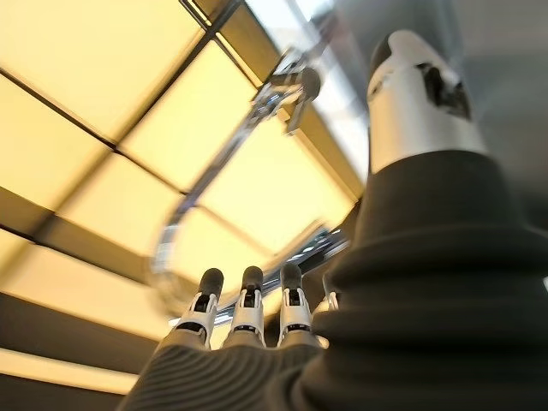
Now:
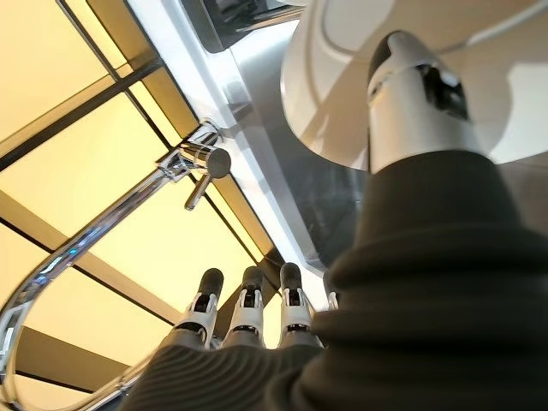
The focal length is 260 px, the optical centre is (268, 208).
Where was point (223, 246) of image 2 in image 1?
[314, 189]
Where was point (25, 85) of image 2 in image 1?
[139, 49]
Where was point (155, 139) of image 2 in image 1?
[242, 82]
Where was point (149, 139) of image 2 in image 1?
[237, 83]
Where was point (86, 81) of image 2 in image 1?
[183, 36]
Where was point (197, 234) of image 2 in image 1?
[289, 178]
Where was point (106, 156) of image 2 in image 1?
[207, 106]
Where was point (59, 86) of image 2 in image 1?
[163, 45]
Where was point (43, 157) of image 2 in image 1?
[162, 114]
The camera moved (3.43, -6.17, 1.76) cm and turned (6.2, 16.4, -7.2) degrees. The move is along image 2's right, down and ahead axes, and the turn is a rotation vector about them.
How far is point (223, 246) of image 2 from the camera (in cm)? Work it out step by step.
Match in image 1: (314, 189)
Lens distortion: small
Without the rotation = (314, 189) rotated by (-6.2, -16.4, 7.2) degrees = (239, 219)
Shift in y = 219 - 246 = -27 px
Pixels from centre = 219 - 208 = 11 px
Depth = (focal length * move down - pixels from centre * move ahead) / shift = (260 * (-6.17) - 11 * 1.76) / (-27) = (-1604.2 - 19.36) / (-27) = -1623.56 / (-27) = 60.1 cm
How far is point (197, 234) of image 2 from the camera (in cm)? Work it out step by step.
Match in image 1: (289, 178)
Lens distortion: small
Without the rotation = (289, 178) rotated by (-6.2, -16.4, 7.2) degrees = (216, 204)
Shift in y = 204 - 234 = -30 px
Pixels from centre = 204 - 208 = -4 px
Depth = (focal length * move down - pixels from centre * move ahead) / shift = (260 * (-6.17) - (-4) * 1.76) / (-30) = (-1604.2 - (-7.04)) / (-30) = -1597.16 / (-30) = 53.2 cm
